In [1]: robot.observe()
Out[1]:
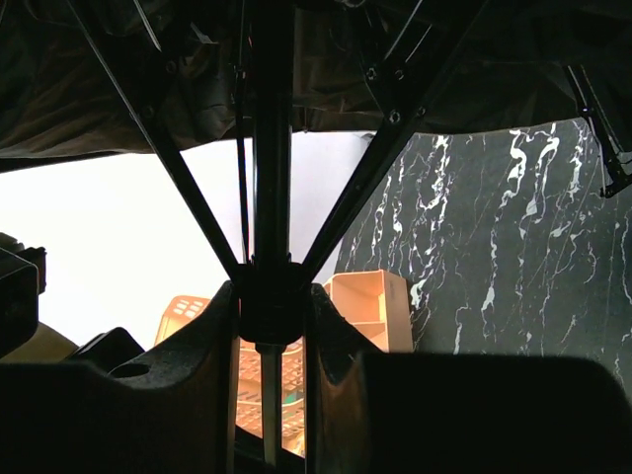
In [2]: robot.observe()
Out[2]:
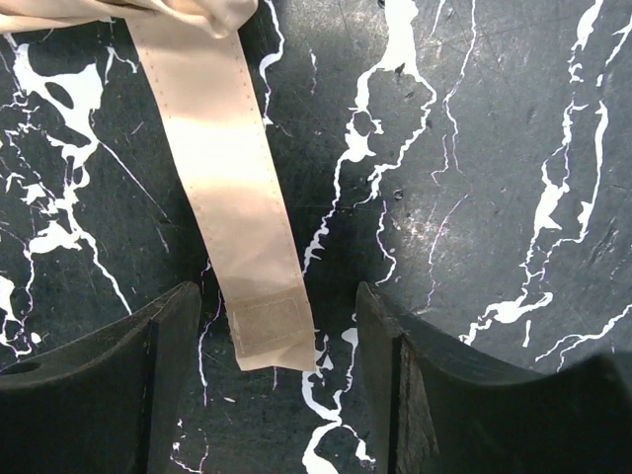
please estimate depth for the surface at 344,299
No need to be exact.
154 millimetres.

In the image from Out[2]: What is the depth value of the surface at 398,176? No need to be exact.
138 millimetres.

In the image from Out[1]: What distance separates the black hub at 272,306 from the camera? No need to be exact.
131 millimetres.

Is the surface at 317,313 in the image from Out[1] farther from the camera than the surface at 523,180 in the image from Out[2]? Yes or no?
No.

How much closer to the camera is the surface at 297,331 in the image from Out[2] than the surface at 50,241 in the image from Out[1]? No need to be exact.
510 millimetres.

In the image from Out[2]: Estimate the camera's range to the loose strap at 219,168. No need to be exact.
137 millimetres.

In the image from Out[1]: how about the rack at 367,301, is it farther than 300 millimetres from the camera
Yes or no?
Yes.

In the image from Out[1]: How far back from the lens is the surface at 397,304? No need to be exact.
592 millimetres.

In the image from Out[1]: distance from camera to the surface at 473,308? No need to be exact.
498 millimetres.

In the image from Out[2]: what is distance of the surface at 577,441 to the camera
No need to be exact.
39 millimetres.

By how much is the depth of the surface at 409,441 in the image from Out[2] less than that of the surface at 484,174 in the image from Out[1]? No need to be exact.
489 millimetres.

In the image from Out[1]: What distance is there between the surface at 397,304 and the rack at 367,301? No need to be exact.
45 millimetres.

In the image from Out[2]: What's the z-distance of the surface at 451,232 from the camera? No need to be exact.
145 millimetres.

